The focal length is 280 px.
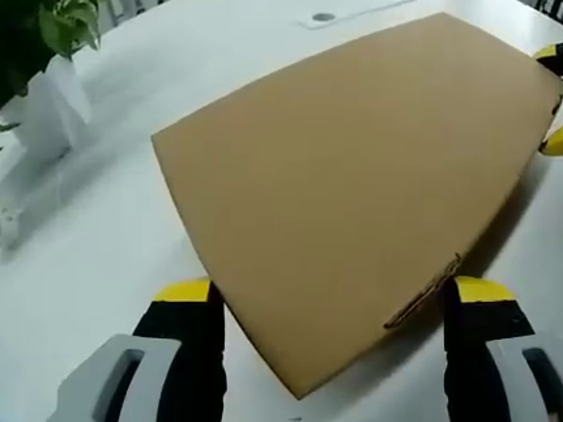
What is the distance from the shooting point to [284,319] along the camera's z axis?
3.66 inches

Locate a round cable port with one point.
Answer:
[321,16]

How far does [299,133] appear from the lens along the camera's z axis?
0.433 feet

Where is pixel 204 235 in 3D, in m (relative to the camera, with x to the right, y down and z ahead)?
(-0.033, 0.011, 0.114)

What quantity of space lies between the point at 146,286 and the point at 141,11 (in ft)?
9.416

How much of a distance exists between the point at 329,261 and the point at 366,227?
0.020m

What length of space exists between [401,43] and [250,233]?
17.3 centimetres

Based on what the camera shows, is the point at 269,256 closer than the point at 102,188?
Yes

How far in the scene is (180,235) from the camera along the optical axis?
0.737 feet

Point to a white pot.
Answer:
(48, 111)

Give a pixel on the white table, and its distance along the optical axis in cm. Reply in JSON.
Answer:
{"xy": [161, 54], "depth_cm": 41.0}

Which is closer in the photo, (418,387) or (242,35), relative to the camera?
(418,387)

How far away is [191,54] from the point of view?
0.385 meters

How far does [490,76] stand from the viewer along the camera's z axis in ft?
0.447

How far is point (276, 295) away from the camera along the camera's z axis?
97 mm

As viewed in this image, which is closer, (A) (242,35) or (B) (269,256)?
(B) (269,256)

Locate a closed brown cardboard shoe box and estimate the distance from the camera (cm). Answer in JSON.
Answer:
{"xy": [357, 171], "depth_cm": 11.7}

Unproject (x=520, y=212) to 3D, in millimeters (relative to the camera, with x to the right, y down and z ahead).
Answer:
(204, 12, 175)

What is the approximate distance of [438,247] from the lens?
9.5cm

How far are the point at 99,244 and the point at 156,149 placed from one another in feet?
0.507

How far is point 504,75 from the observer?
13.5 cm
